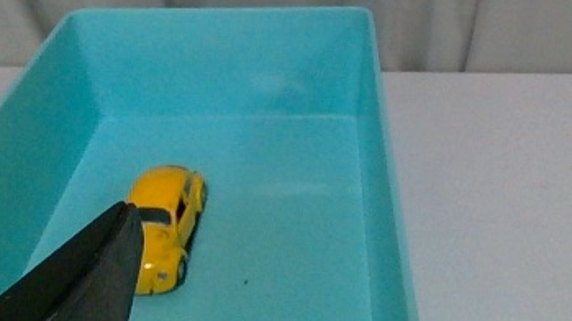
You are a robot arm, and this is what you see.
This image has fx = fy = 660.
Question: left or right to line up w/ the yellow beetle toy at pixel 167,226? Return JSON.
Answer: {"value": "left"}

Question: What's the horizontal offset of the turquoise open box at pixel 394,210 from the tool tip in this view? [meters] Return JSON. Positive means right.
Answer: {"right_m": 0.018}

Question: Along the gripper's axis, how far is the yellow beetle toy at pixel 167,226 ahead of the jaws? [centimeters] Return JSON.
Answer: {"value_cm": 21.4}

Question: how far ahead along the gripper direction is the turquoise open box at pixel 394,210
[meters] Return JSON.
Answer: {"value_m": 0.150}

